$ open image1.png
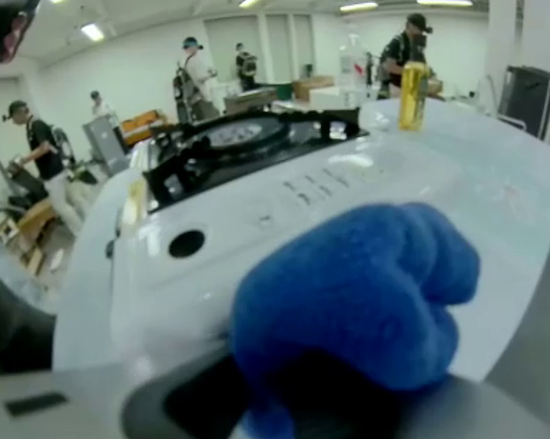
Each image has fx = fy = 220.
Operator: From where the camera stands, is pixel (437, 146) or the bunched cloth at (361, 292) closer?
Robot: From the camera's viewpoint, the closer of pixel (437, 146) and the bunched cloth at (361, 292) is the bunched cloth at (361, 292).
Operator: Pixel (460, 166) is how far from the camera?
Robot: The camera sees pixel (460, 166) at a depth of 0.28 metres.
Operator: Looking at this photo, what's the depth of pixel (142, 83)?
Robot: From the viewpoint of this photo, pixel (142, 83) is 4.05 metres away.
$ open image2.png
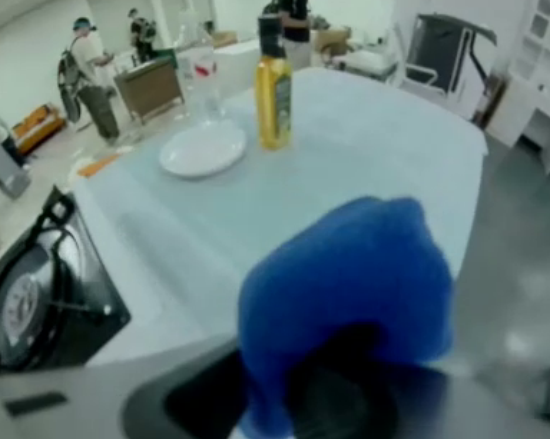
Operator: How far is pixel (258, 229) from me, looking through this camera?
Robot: The z-distance from the camera to pixel (258, 229) is 0.25 metres.
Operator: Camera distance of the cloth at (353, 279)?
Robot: Measured from the camera, the cloth at (353, 279) is 0.08 metres away.
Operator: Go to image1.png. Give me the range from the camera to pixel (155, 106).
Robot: The camera sees pixel (155, 106) at a depth of 4.47 metres.
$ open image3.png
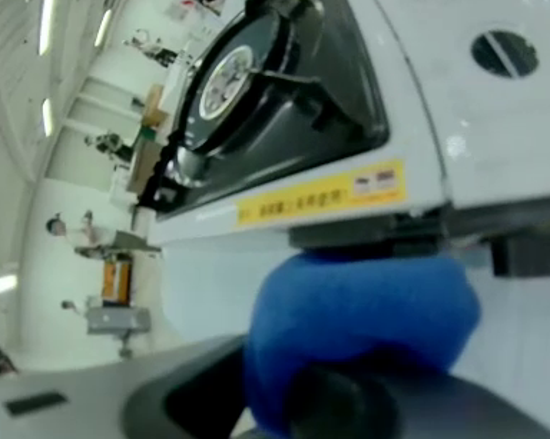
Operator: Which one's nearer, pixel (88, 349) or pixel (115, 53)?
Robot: Between pixel (88, 349) and pixel (115, 53), the one that comes first in depth is pixel (88, 349).
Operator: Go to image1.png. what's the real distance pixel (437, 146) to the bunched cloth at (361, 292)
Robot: The 3D distance between pixel (437, 146) and the bunched cloth at (361, 292) comes to 0.42 metres.
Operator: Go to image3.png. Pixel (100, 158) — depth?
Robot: Looking through the camera, pixel (100, 158) is about 4.50 metres away.
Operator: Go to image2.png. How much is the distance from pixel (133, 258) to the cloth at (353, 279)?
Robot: The estimated distance from the cloth at (353, 279) to pixel (133, 258) is 0.27 metres.
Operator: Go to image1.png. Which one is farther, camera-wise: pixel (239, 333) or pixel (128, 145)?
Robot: In terms of distance to the camera, between pixel (239, 333) and pixel (128, 145) the larger belongs to pixel (128, 145).
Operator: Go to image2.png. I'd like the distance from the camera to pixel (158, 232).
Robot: The camera sees pixel (158, 232) at a depth of 0.26 metres.
